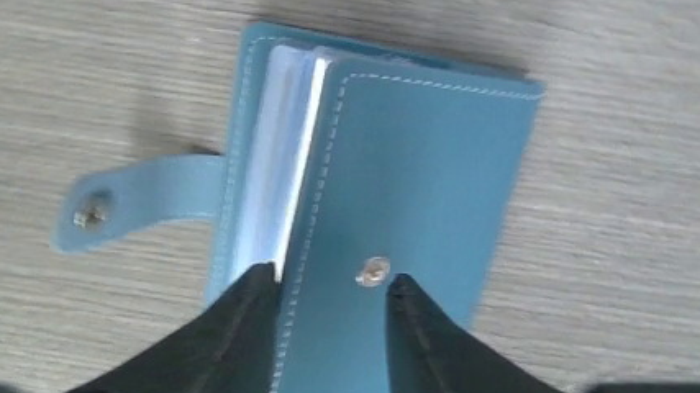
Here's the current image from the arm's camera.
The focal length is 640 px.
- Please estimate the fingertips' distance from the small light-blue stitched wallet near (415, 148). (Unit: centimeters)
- ~3.9 centimeters
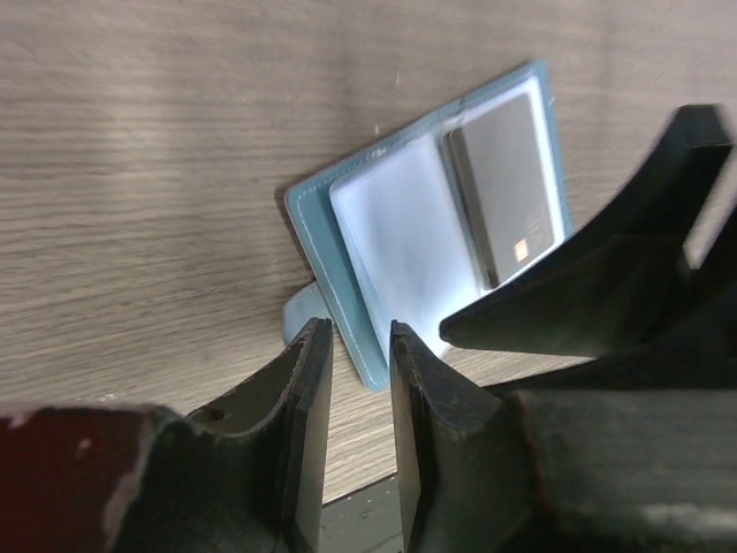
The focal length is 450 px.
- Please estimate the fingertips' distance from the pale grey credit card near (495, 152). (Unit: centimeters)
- ~12.1 centimeters
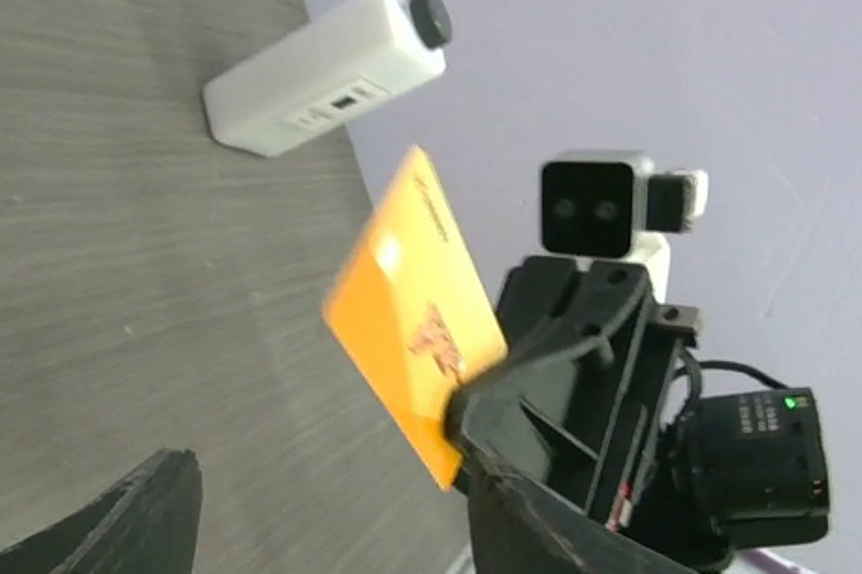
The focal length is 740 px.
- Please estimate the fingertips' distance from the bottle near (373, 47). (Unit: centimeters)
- ~39.2 centimeters
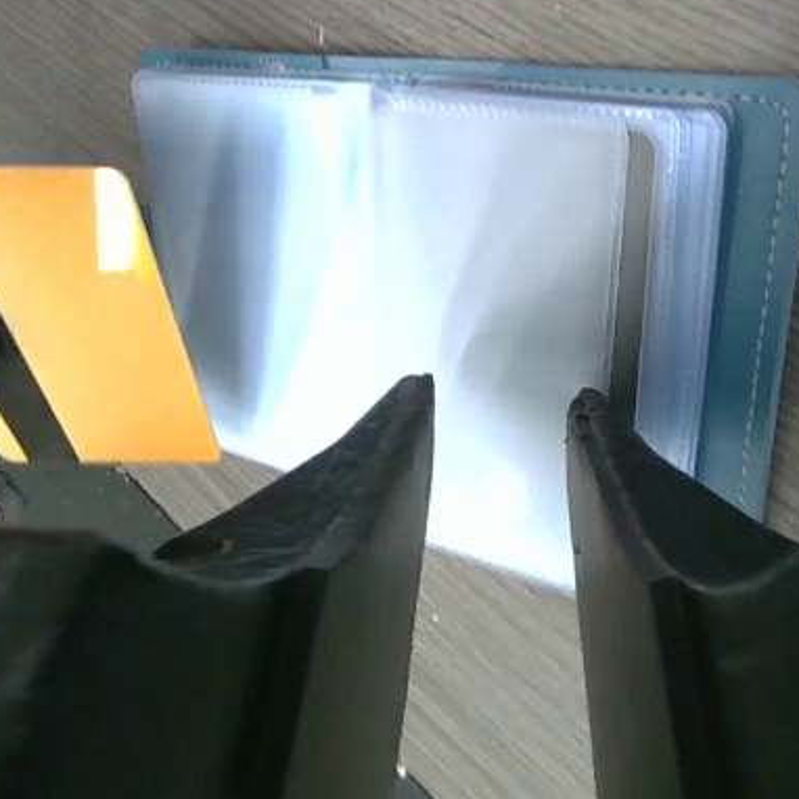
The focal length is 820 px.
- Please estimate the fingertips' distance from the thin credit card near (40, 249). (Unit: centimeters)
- ~9.1 centimeters
